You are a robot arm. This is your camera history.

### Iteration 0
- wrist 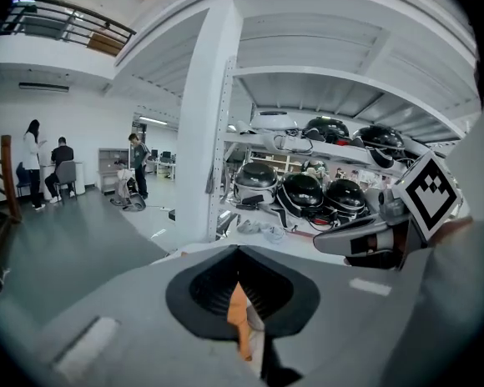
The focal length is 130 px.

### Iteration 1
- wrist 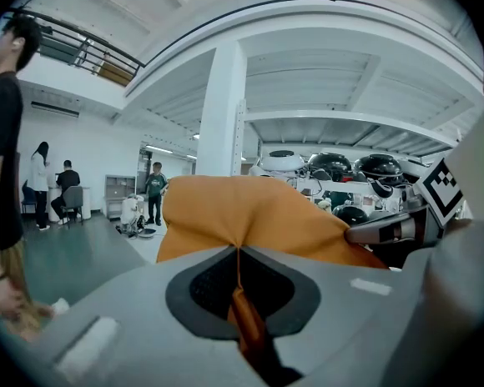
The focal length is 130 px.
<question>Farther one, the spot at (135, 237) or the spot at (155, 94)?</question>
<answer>The spot at (135, 237)</answer>
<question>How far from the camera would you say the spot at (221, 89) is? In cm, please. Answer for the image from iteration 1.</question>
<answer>70 cm</answer>
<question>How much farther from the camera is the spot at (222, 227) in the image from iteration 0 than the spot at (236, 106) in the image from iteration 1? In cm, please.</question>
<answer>44 cm</answer>
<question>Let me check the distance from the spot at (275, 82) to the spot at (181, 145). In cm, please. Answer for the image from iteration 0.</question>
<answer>72 cm</answer>
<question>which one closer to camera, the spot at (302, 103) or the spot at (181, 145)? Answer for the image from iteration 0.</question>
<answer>The spot at (181, 145)</answer>
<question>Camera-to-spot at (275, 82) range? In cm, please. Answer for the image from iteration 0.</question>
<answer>61 cm</answer>
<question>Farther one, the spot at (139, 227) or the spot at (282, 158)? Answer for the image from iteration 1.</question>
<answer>The spot at (139, 227)</answer>
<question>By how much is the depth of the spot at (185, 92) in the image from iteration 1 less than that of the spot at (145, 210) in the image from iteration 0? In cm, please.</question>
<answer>58 cm</answer>
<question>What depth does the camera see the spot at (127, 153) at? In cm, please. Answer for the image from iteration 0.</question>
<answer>268 cm</answer>
